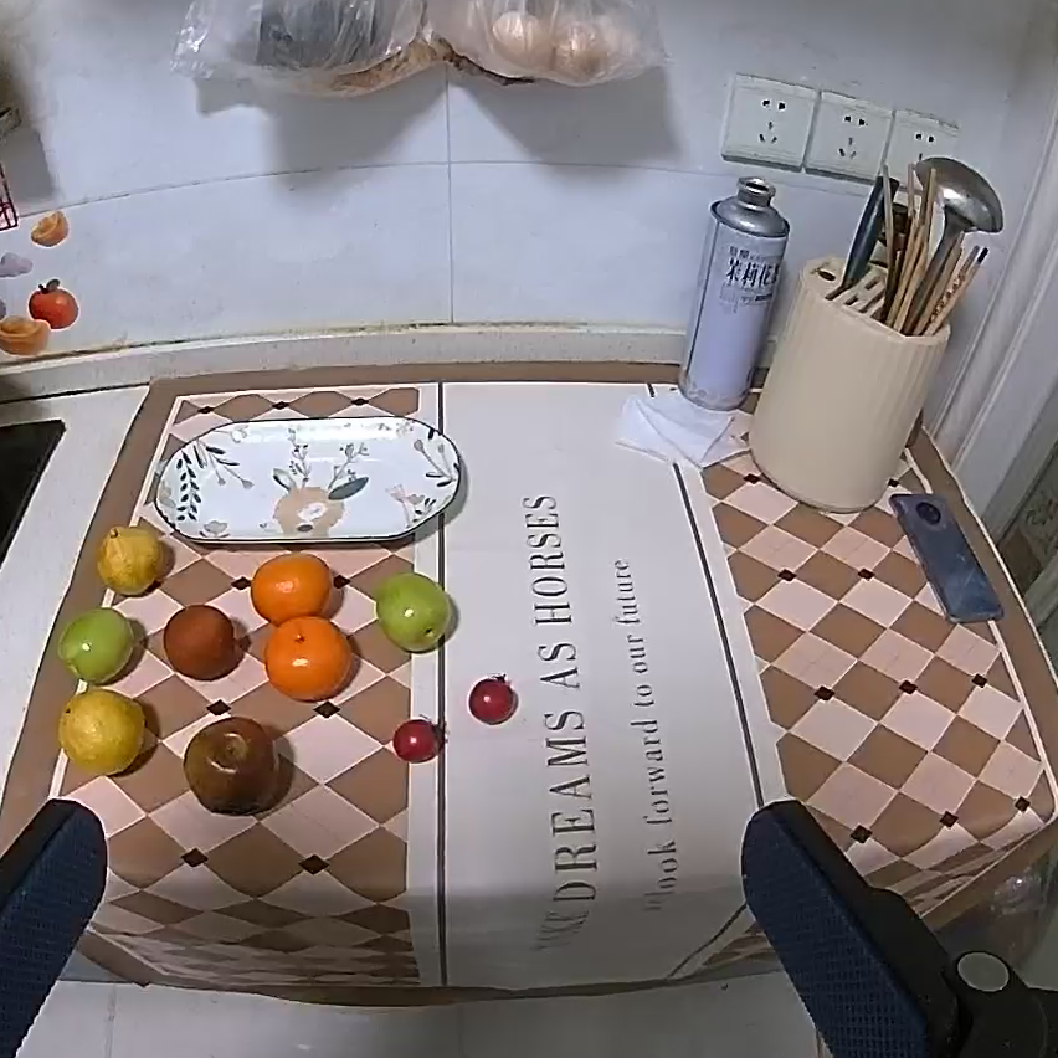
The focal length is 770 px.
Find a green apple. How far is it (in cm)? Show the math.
Position in the image: (411, 609)
Endpoints: (384, 582), (442, 640)
Size in pixels = sqrt((442 - 384)**2 + (640 - 582)**2) = 82 px
Real size ~ 6.1 cm
Depth = focal length * real size / size in pixels = 770 * 6.1 / 82 = 57.3 cm
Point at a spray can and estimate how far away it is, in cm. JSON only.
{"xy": [749, 232], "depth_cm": 60.9}
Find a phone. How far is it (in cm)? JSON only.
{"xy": [956, 575], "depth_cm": 60.6}
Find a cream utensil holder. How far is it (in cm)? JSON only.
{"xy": [838, 406], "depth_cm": 59.0}
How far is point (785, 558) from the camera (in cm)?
63.7
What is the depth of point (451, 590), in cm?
62.7
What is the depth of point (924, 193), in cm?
47.9
